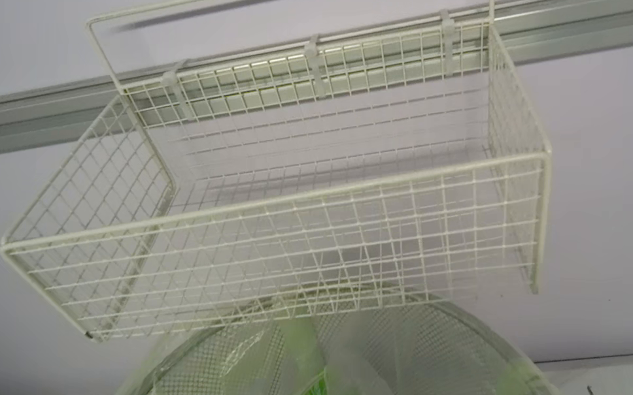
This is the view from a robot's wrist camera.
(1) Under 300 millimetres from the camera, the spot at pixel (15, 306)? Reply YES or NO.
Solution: NO
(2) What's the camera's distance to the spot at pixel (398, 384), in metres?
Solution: 0.292 metres
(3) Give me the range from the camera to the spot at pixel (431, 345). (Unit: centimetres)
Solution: 26.8 centimetres
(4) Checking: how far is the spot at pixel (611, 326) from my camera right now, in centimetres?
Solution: 46.6 centimetres
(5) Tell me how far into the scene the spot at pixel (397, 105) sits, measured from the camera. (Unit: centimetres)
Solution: 34.4 centimetres
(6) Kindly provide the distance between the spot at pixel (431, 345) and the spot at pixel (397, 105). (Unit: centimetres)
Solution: 17.1 centimetres
